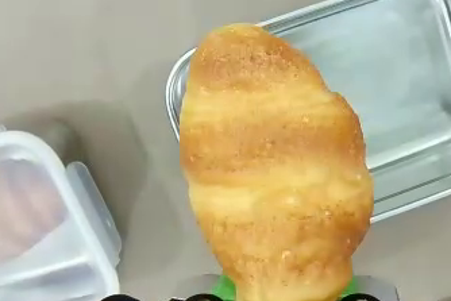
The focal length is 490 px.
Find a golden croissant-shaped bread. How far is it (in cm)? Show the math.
Location: (270, 142)
Endpoints: (205, 236), (371, 199)
Apparent span = √((371 − 205)² + (236 − 199)²) = 170 px
Actual span ≈ 4.0 cm
Distance from the camera = focal length × actual span ÷ apparent span = 490 × 4.0 ÷ 170 = 11.5 cm
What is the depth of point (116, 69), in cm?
29.7
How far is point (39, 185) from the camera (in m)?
0.293
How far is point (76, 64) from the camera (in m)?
0.294
